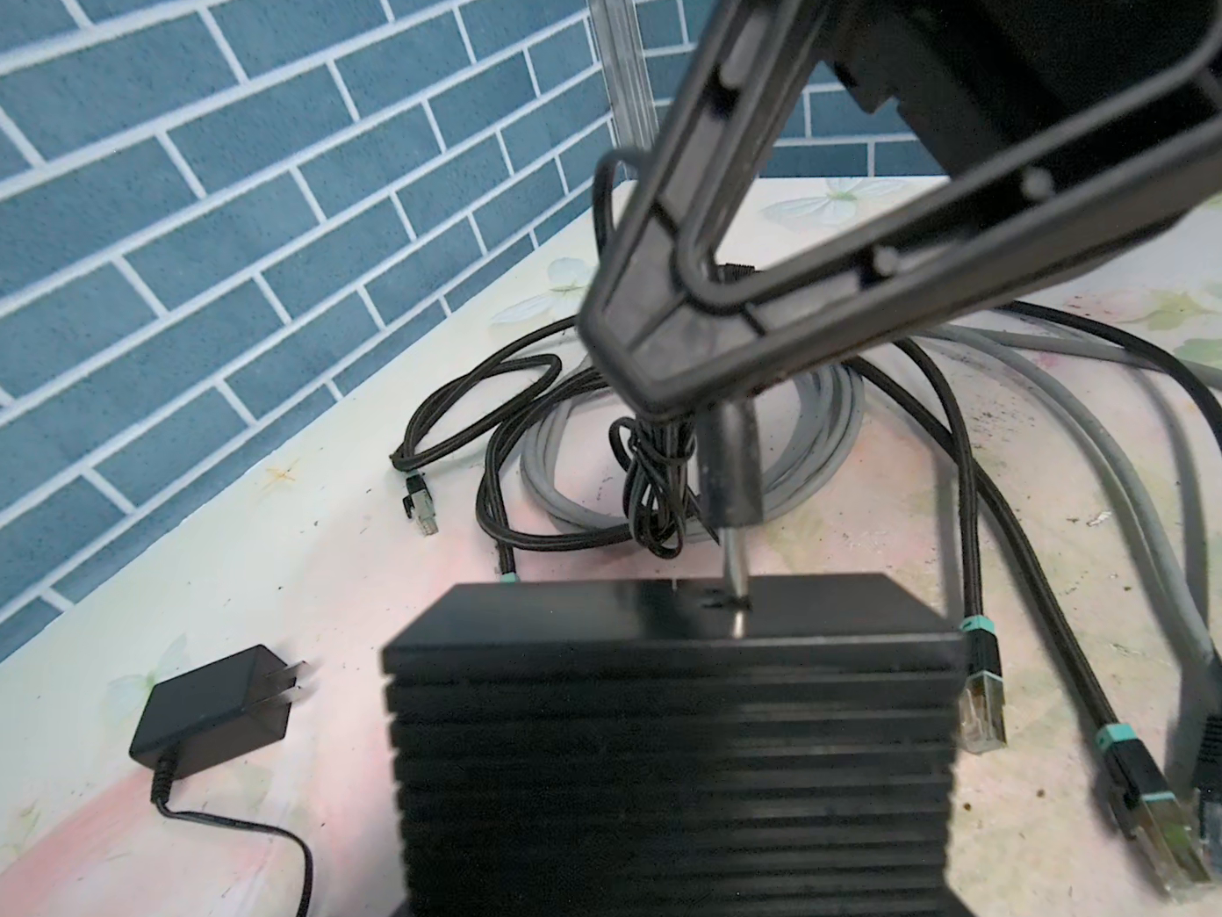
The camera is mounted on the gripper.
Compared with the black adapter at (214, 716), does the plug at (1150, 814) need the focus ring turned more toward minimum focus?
yes
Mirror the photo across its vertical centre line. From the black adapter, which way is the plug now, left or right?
left
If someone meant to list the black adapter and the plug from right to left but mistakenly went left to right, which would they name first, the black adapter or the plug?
the black adapter
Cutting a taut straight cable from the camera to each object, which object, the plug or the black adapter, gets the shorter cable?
the plug
